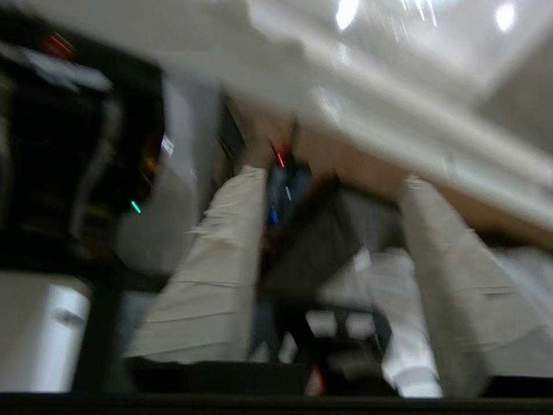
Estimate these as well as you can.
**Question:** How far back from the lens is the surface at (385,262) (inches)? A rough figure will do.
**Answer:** 33 in

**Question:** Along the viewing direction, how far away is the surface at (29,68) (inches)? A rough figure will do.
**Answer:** 21 in

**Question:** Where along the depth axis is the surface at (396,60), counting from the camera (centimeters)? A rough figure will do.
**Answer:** 42 cm

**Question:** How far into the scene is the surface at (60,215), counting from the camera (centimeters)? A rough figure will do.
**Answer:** 69 cm

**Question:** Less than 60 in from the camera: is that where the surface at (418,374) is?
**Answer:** Yes

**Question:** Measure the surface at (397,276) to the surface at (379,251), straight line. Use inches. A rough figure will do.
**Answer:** 3 in

